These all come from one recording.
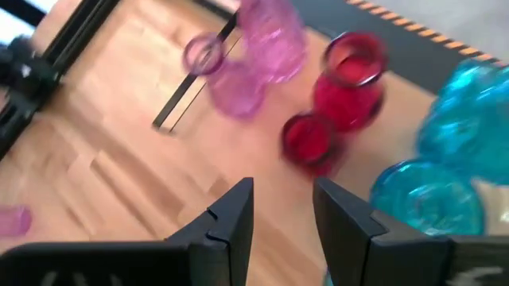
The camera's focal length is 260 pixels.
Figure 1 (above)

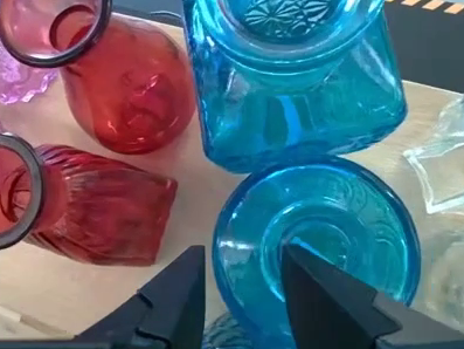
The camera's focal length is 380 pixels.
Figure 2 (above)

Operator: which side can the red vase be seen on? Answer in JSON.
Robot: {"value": "left"}
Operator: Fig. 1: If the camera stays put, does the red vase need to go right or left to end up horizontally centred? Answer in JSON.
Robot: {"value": "left"}
